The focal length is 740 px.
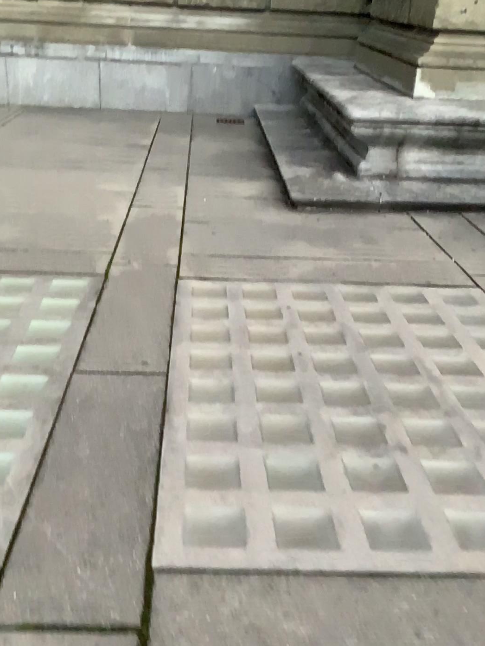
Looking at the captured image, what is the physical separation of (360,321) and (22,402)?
1702mm

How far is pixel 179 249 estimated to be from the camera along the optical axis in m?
4.50

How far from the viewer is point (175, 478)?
243cm

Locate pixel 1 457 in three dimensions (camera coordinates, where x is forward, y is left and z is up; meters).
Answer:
(2.46, 0.80, -0.45)

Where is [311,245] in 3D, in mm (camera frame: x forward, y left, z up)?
(4735, -443, 500)

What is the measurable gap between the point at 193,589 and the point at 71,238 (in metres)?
3.01

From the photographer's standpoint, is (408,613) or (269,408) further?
(269,408)

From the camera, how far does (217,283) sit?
4.02 metres

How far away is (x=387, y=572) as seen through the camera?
2.08 meters

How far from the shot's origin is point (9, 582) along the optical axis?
76.6 inches

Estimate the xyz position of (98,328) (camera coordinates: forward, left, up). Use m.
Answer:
(3.42, 0.67, -0.03)

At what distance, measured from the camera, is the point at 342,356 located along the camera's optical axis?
3.33m

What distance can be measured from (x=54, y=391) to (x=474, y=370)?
1.81 m

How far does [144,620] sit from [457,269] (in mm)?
3146

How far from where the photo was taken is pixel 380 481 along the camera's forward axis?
2471 mm

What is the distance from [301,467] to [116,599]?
823 mm

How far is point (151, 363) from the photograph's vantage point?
3.14m

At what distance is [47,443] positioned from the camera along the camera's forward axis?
8.36 ft

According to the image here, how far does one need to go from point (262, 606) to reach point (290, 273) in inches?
99.8
